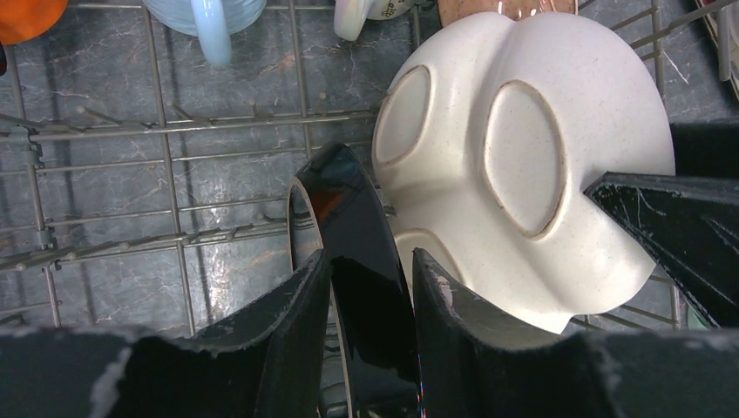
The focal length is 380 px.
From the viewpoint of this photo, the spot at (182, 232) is 32.4 centimeters away.
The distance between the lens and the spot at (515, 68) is 17.6 centimeters.
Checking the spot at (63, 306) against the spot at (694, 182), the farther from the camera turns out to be the spot at (63, 306).
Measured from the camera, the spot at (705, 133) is 15.8 centimeters away.
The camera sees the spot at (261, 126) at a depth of 33.7 centimeters.
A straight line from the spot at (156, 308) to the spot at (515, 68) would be 33.2 centimeters long.
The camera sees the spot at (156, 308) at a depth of 32.3 centimeters.
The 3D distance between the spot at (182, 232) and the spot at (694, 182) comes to 34.0 centimeters.
